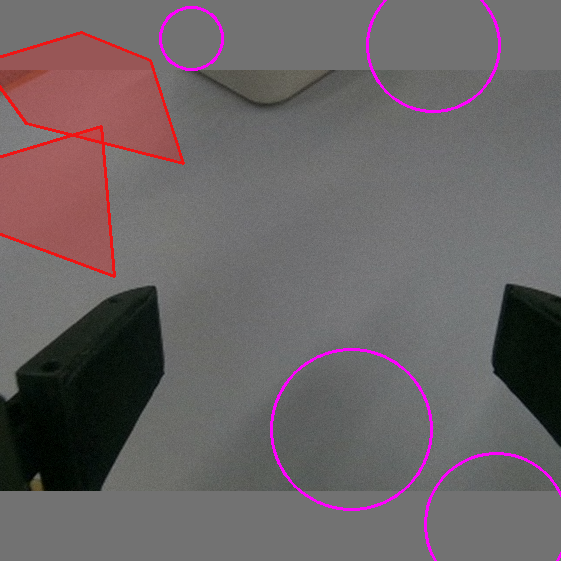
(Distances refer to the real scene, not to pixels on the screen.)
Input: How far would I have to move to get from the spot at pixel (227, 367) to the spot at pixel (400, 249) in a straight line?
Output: Approximately 9.4 cm.
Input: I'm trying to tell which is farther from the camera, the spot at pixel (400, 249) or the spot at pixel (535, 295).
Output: The spot at pixel (400, 249).
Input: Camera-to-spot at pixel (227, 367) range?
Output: Approximately 15.7 cm.
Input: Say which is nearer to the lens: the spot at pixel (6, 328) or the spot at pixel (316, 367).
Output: The spot at pixel (316, 367).
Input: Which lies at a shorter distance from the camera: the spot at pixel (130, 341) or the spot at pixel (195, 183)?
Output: The spot at pixel (130, 341).
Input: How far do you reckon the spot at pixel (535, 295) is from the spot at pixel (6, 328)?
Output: Approximately 21.6 cm.
